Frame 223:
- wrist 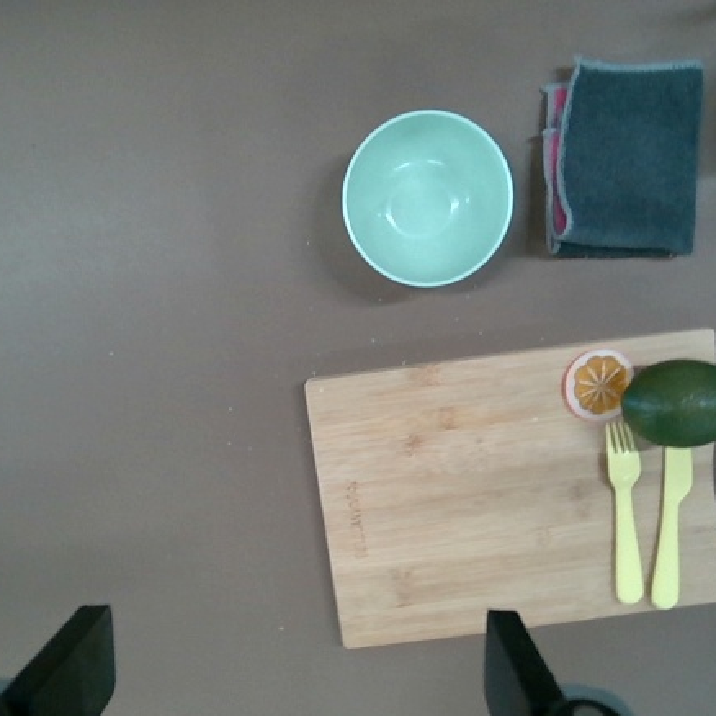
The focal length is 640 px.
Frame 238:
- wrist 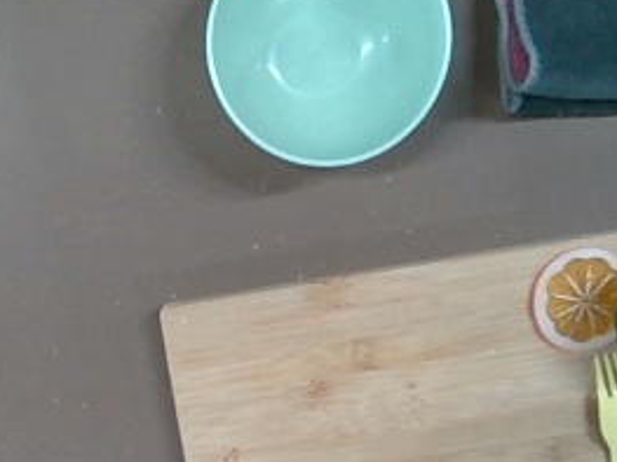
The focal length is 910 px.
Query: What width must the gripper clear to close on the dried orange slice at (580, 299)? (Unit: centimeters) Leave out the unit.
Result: 4.6
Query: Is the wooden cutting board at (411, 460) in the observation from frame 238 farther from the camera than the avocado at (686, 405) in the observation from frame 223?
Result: yep
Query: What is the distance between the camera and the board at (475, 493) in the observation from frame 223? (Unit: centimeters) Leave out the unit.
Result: 51.8
